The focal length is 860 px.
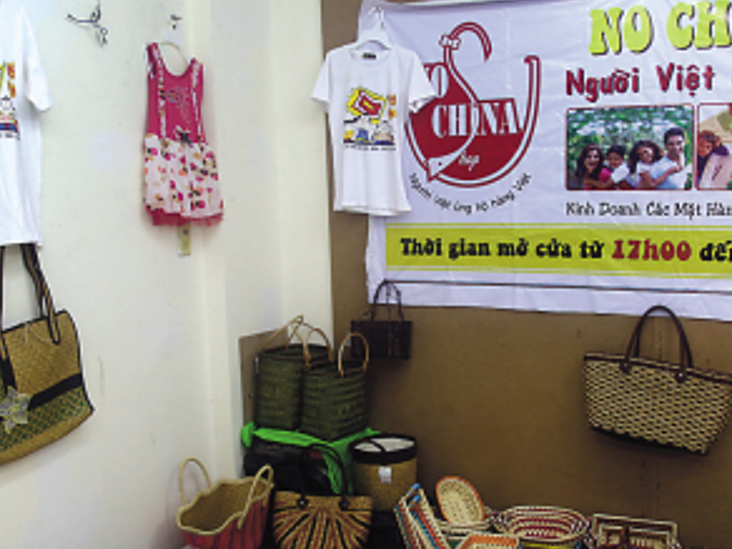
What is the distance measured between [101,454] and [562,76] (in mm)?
2193

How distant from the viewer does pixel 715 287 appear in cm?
313

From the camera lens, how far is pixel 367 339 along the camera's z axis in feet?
11.8

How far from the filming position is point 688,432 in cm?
303

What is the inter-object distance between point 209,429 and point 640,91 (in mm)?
2157

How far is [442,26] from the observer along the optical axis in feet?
11.4

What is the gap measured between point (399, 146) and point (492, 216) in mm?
483

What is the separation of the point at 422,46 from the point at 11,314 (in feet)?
6.29

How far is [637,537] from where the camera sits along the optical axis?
3.18m

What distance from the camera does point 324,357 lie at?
3.70 metres

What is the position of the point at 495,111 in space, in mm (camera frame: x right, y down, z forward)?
(504, -636, 3417)

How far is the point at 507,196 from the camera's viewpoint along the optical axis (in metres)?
3.41

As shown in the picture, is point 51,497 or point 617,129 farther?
point 617,129

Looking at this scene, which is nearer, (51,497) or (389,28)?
(51,497)

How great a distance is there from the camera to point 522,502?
3512 mm

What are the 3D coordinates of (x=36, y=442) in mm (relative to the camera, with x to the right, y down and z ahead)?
(-1017, 519, 2580)

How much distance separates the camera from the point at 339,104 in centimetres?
359

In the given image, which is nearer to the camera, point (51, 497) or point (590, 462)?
point (51, 497)

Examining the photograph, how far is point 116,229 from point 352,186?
1014mm

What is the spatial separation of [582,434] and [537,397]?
226 mm

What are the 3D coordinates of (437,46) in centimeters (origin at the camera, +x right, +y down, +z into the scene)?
(28, -91, 349)
